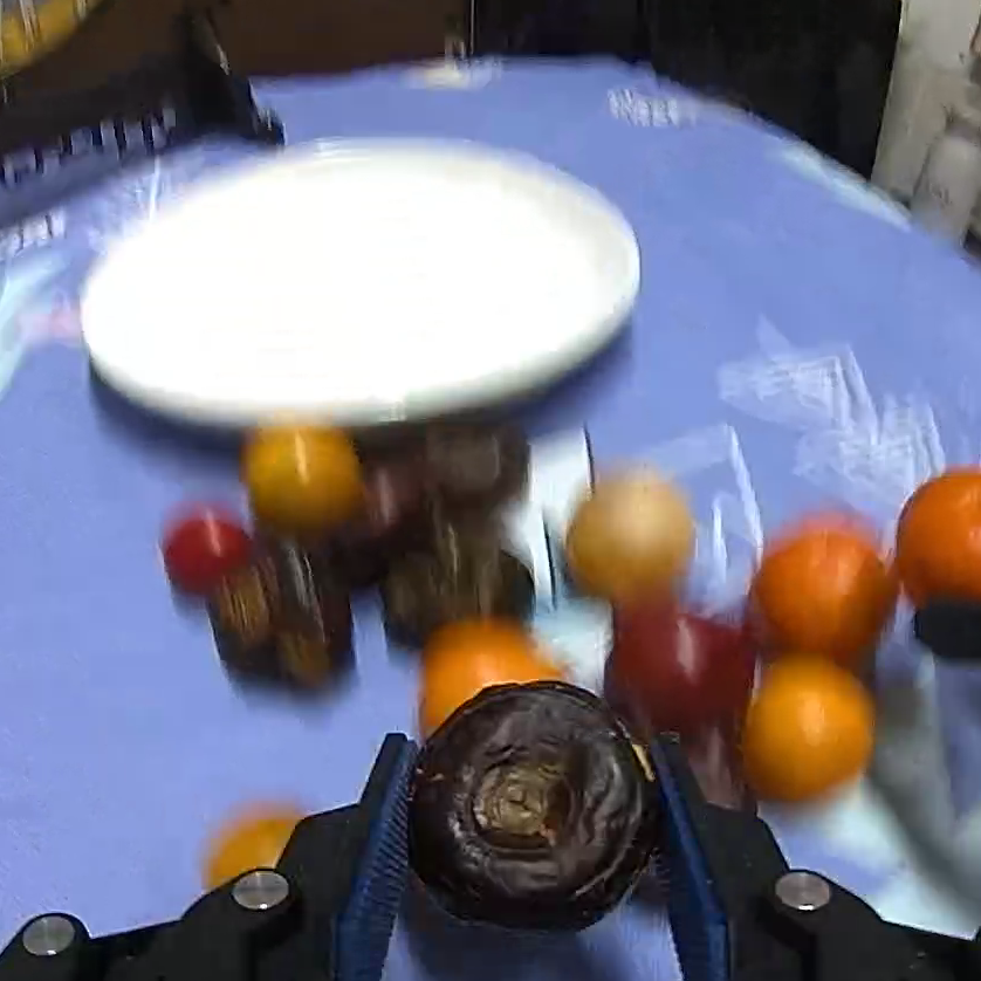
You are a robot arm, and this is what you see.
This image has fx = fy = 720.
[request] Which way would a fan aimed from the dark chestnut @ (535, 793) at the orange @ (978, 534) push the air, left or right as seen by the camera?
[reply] right
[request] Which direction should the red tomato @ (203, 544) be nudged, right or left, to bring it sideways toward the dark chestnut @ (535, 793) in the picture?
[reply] right
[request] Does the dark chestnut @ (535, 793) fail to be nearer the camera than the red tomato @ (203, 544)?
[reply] no
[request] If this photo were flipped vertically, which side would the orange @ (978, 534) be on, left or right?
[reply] right
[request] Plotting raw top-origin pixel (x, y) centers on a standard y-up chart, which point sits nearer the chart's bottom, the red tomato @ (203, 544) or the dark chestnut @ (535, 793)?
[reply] the red tomato
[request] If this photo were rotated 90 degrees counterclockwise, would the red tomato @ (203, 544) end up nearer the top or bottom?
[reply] bottom
